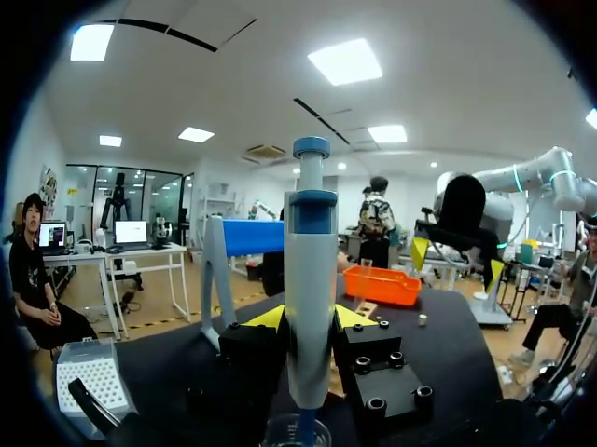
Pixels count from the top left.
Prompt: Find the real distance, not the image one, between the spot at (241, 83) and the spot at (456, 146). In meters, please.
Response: 3.744

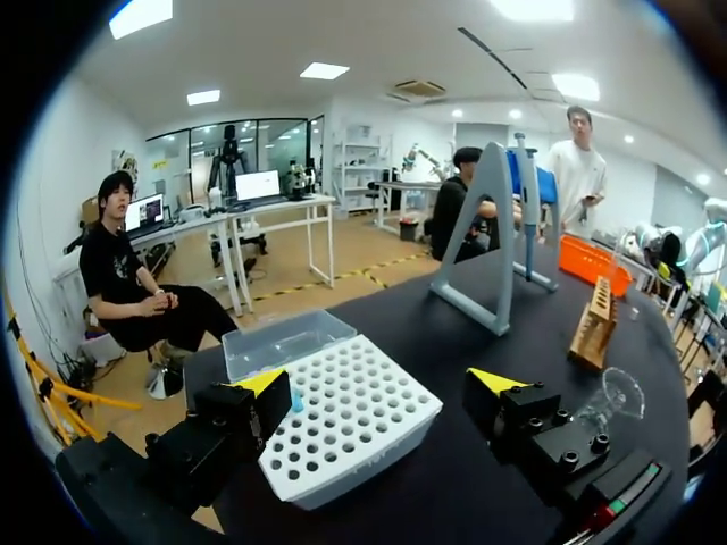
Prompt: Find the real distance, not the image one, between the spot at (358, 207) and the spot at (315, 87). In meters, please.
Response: 2.624

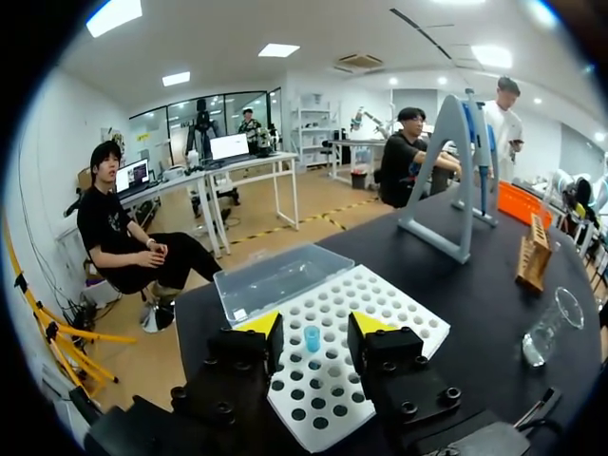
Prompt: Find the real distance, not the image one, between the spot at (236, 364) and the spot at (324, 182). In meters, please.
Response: 3.583

